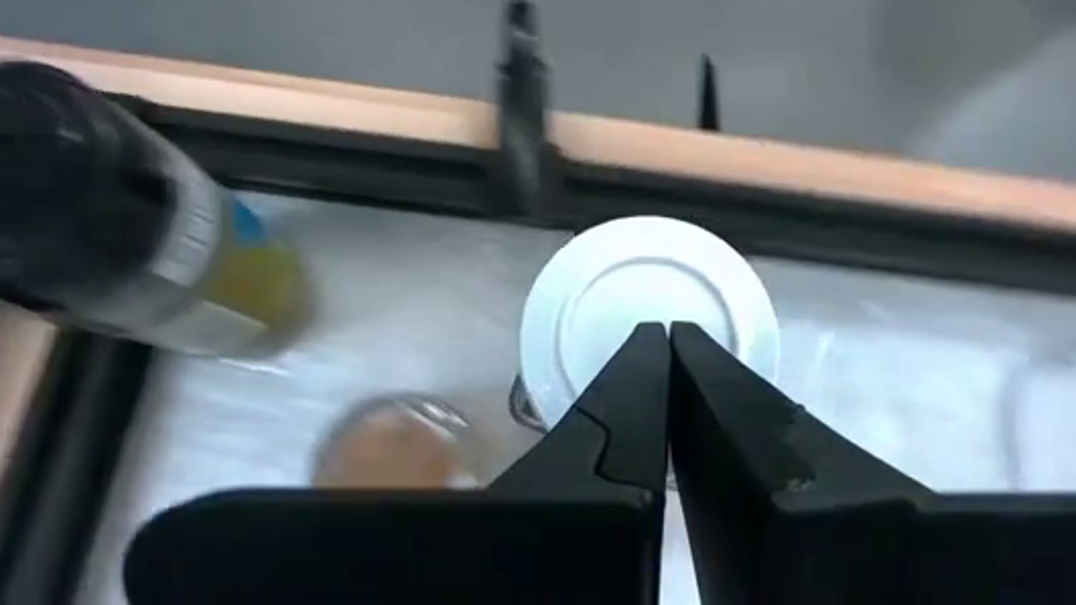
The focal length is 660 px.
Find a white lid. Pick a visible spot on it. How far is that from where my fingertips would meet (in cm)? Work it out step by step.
Where the fingertips would meet: pixel (672, 360), depth ≈ 11.0 cm
White lid: pixel (644, 277), depth ≈ 11.1 cm
Forward = object depth - fingertip depth = 11.1 - 11.0 = 0.1 cm
Right of the fingertips ≈ -0.5 cm
Down from the fingertips ≈ -1.4 cm
Straight-line distance = sqrt(forward^2 + right^2 + down^2) = sqrt(0.1^2 + (-0.5)^2 + (-1.4)^2) = 1.5 cm
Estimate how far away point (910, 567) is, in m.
0.038
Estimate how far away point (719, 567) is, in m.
0.074
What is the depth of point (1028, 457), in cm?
20.4
